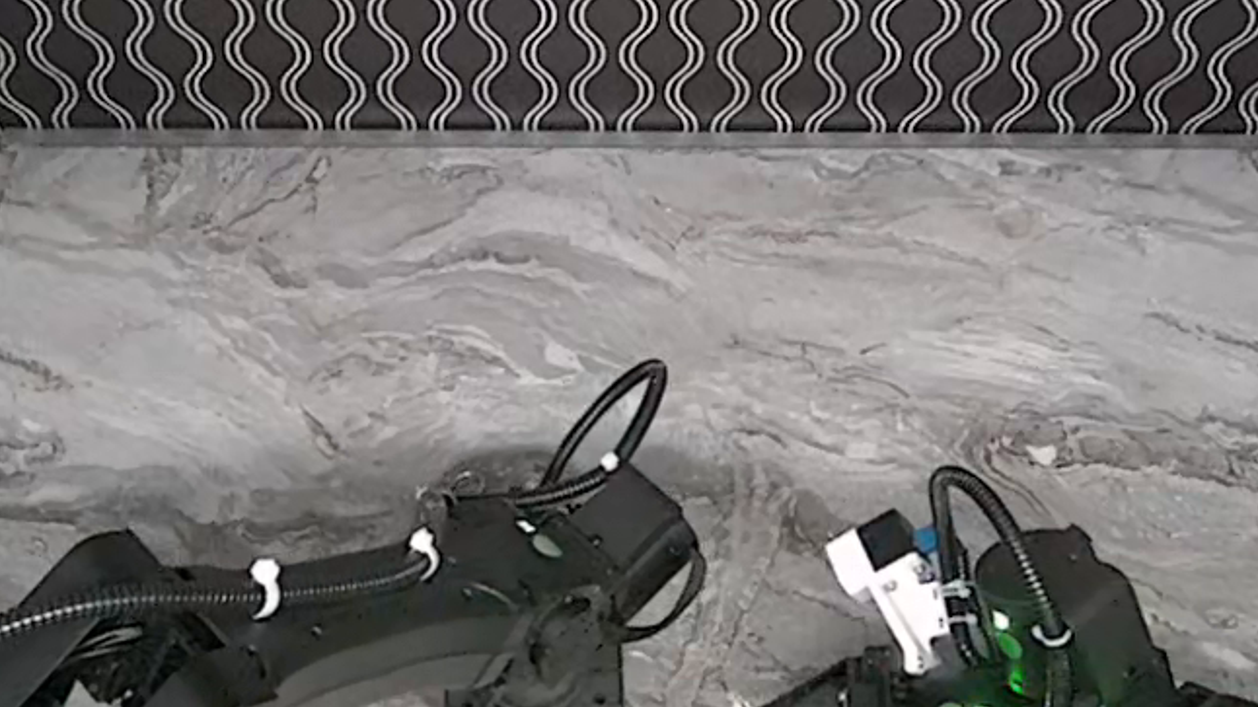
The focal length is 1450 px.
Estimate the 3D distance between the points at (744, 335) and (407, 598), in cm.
55.3
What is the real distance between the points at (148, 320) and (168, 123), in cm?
23.5
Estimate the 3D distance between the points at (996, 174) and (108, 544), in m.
0.88
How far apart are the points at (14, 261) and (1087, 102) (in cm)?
89.2
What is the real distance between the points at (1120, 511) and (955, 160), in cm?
34.3
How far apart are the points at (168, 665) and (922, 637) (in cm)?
41.2
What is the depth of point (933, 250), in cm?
115.6
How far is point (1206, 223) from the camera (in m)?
1.18
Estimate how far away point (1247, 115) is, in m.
1.24
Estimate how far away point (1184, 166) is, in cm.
120.8
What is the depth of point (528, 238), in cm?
115.5
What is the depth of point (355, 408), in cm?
107.3
